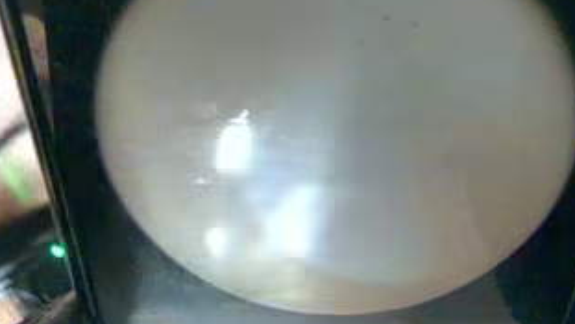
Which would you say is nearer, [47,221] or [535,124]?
[535,124]

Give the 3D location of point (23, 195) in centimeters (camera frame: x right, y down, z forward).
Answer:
(-19.5, 2.4, 46.3)

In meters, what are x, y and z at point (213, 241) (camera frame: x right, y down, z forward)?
(-0.010, 0.010, 0.082)

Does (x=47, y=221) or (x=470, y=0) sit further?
(x=47, y=221)

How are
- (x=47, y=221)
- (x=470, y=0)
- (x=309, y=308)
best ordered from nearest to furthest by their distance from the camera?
(x=470, y=0) → (x=309, y=308) → (x=47, y=221)

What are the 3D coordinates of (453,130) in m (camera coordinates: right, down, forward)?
(0.020, -0.004, 0.069)

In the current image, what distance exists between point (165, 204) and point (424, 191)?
0.108 feet

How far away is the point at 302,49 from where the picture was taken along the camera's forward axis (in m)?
0.066

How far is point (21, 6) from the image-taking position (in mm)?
66

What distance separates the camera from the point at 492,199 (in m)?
0.074

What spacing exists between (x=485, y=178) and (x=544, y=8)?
2.2 cm

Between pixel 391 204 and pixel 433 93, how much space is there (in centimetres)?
1.6

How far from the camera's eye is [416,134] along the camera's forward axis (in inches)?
2.76

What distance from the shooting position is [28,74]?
7.1 cm

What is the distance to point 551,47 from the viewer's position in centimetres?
6.2

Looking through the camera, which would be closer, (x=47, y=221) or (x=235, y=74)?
(x=235, y=74)

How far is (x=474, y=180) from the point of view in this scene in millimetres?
73

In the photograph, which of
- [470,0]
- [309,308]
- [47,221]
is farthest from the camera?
[47,221]

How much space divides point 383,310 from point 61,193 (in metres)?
0.046

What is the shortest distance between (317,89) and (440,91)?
0.014 m

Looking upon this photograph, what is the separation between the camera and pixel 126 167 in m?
0.077

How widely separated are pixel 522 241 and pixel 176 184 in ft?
0.148

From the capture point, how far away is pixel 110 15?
0.217 feet
